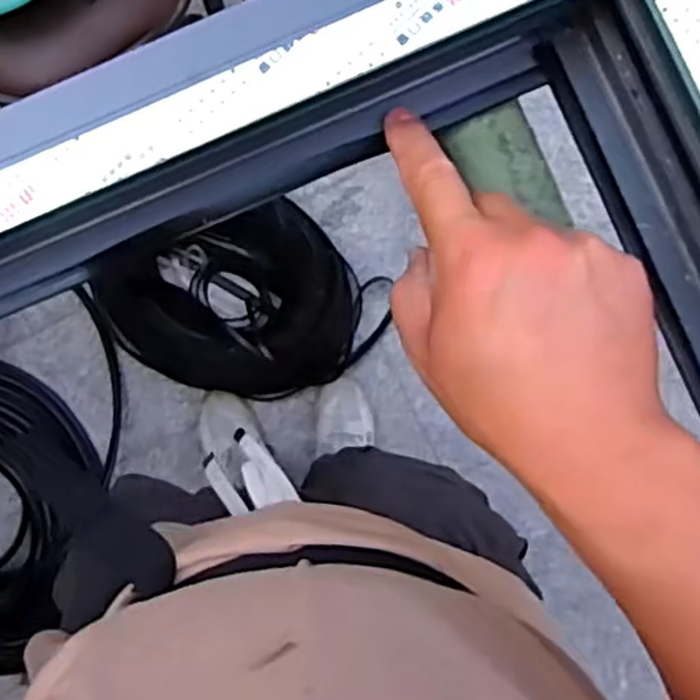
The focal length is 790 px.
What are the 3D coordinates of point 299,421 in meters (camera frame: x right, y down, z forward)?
(-0.096, 0.126, 1.458)

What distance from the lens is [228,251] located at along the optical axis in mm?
1407

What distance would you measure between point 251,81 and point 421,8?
0.08 metres

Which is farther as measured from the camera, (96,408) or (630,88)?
(96,408)

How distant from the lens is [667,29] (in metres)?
0.34

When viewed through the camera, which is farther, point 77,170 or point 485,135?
point 485,135

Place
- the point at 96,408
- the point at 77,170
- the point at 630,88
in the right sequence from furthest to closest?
1. the point at 96,408
2. the point at 630,88
3. the point at 77,170

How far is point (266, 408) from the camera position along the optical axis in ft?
4.78

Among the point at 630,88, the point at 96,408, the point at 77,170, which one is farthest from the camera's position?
the point at 96,408

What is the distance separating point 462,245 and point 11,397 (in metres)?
1.24

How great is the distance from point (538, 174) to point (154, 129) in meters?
0.20

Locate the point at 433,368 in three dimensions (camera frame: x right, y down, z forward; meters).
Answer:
(0.035, 0.007, 0.360)

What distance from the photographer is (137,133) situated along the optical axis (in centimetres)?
32.6

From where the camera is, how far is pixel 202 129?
1.078ft

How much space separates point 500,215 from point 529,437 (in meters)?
0.10

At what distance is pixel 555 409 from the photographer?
0.34m

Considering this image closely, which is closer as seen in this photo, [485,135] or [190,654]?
[190,654]

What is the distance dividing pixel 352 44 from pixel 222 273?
1.12 metres

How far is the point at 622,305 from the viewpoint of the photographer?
348mm

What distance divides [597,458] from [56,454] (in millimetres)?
1276

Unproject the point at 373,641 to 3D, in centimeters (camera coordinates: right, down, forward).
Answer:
(0.8, 11.6, 33.5)

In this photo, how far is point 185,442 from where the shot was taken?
146.1 cm

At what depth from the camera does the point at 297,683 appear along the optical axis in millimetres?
326
